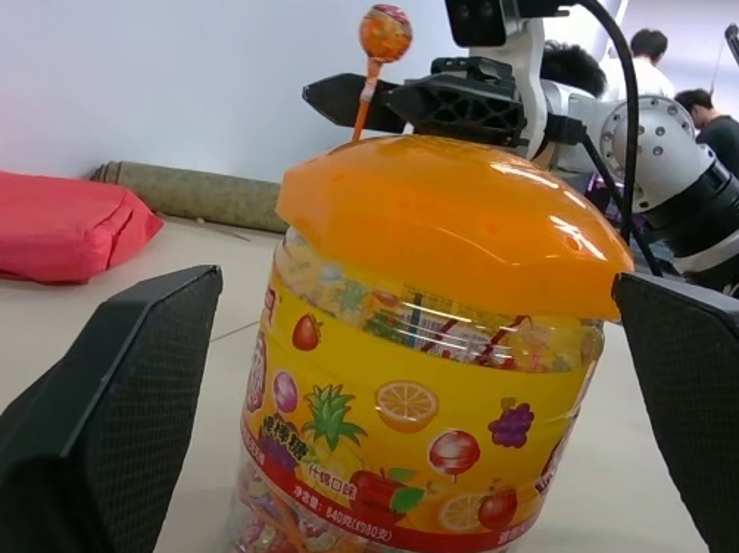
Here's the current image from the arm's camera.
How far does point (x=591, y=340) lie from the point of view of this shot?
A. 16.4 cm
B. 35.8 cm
A

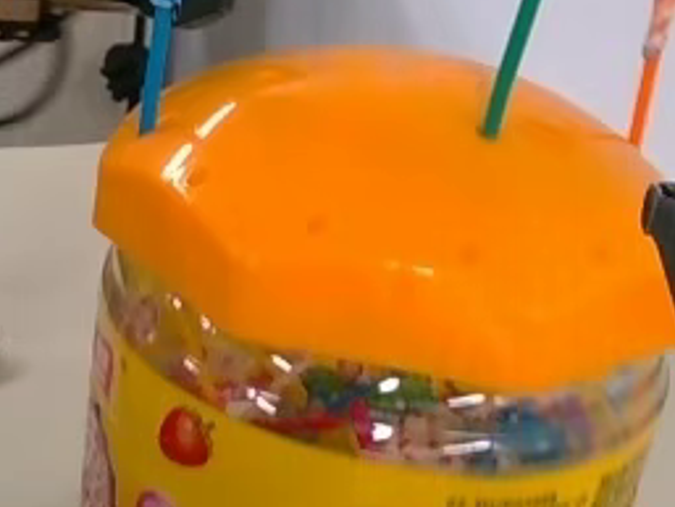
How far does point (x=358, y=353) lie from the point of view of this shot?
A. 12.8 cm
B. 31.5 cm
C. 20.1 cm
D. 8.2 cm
C

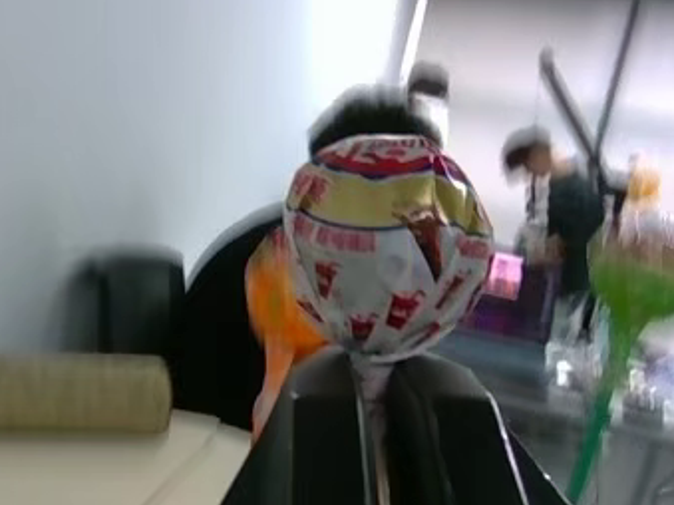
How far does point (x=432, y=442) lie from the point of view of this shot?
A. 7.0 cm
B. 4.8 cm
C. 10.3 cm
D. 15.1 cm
A

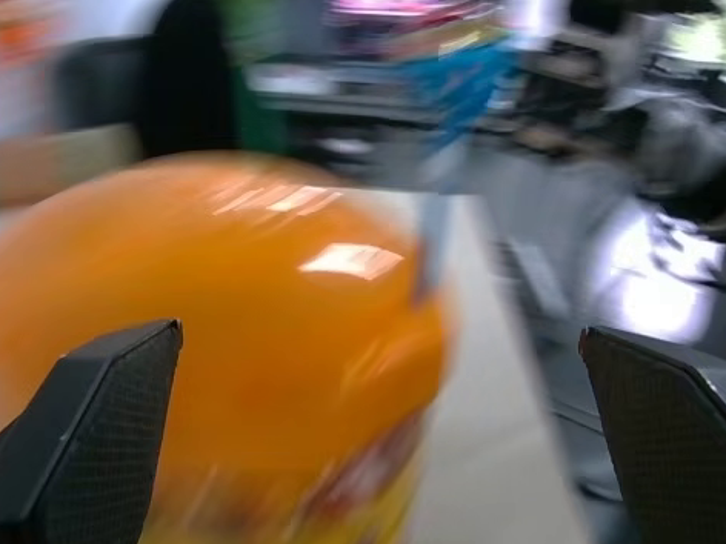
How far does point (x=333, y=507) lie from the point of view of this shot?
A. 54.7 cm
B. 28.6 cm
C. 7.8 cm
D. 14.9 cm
D

